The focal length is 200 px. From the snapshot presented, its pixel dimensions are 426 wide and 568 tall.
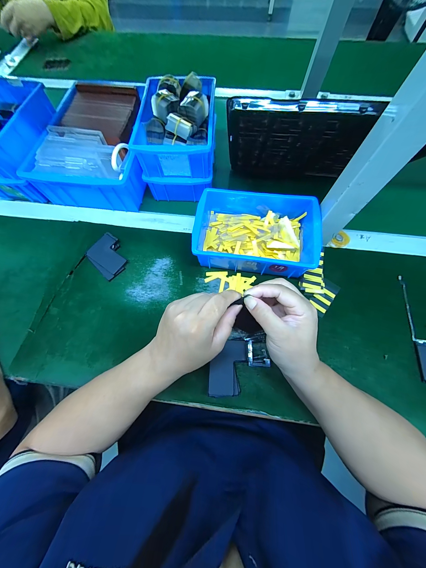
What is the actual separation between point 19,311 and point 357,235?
25.33 inches

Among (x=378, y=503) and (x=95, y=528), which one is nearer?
(x=95, y=528)

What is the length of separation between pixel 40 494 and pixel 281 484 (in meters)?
0.23

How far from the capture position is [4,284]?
37.1 centimetres

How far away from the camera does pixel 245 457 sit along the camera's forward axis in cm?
21.9

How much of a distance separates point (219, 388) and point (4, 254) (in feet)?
1.62

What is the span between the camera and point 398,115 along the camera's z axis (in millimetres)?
191

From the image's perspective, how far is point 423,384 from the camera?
297 mm

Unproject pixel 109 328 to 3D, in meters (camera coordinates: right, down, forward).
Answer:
(-0.176, 0.075, 0.334)

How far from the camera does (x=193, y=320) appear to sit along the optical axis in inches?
7.52

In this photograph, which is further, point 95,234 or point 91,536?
point 95,234

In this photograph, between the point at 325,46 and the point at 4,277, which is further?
the point at 325,46

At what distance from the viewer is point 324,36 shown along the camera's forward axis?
44.1 centimetres

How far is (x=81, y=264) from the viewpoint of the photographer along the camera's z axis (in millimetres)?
376

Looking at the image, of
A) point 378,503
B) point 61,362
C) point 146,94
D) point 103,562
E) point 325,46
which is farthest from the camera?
point 325,46

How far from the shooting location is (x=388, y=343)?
32.1cm

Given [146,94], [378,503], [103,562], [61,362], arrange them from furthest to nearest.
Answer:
[146,94]
[61,362]
[378,503]
[103,562]

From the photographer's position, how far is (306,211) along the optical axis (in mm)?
360

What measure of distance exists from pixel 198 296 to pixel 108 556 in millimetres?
212

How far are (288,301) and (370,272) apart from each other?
0.26 m

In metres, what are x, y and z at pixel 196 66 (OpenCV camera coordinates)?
(-0.061, -0.829, 0.762)

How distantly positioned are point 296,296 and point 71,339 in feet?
1.17

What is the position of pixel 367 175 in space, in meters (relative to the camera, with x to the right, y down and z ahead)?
(0.185, -0.130, 0.239)
